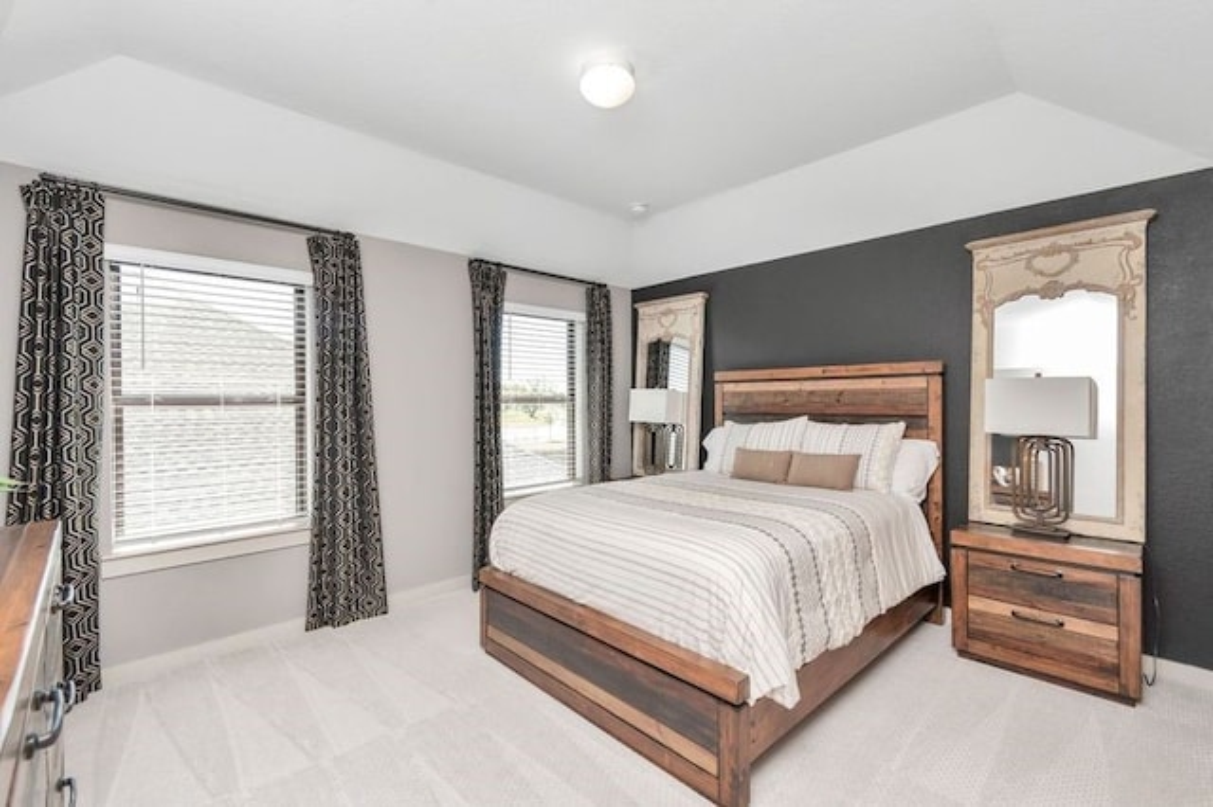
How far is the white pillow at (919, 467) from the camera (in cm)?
336.1
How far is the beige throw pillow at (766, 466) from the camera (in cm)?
367.6
